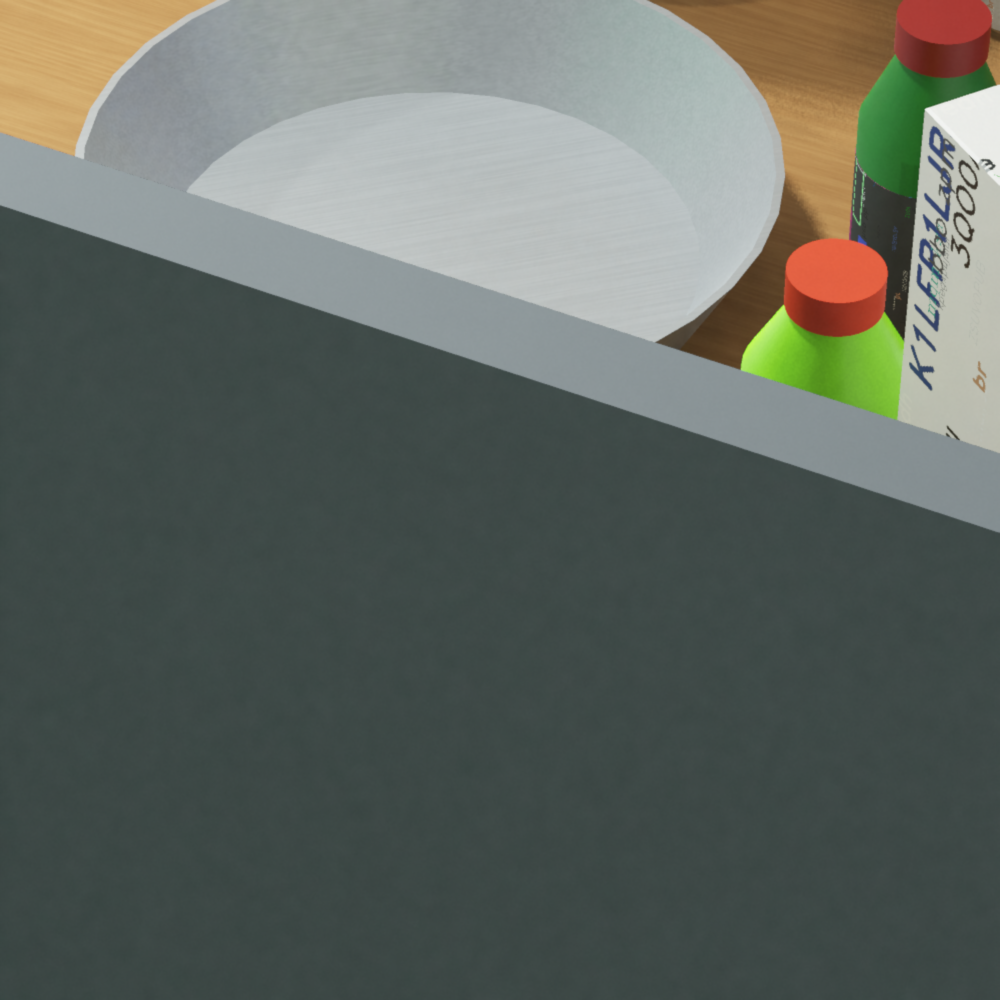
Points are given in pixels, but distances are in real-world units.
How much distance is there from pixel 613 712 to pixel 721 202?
61.6cm

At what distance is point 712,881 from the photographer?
83.4 centimetres

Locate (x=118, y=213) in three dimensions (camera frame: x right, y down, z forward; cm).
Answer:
(-7.5, -5.6, 80.4)

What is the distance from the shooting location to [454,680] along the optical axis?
32.76 inches

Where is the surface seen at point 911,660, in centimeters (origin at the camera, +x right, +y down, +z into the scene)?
(7.7, 3.0, 76.7)

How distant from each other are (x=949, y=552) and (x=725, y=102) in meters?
0.69

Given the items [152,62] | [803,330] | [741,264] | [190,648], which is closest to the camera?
[190,648]

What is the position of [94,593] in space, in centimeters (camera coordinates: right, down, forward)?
(-8.6, 2.0, 86.9)

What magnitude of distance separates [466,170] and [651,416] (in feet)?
2.28

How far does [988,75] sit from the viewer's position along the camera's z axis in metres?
1.30

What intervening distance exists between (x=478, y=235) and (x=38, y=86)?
18.4 centimetres

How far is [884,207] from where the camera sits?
4.338 feet

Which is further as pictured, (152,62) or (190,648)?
(152,62)

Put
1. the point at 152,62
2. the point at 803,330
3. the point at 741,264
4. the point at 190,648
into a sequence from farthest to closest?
1. the point at 152,62
2. the point at 741,264
3. the point at 803,330
4. the point at 190,648

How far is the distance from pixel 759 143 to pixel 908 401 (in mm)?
230

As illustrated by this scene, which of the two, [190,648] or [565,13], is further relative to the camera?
[565,13]

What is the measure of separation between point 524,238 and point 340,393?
0.63 meters

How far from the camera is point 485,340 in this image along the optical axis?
776 mm

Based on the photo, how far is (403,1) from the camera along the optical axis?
1.47m

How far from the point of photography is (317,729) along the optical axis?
0.86 meters

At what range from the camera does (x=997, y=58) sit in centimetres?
150.3

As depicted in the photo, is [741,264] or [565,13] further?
[565,13]

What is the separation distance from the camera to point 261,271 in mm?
791
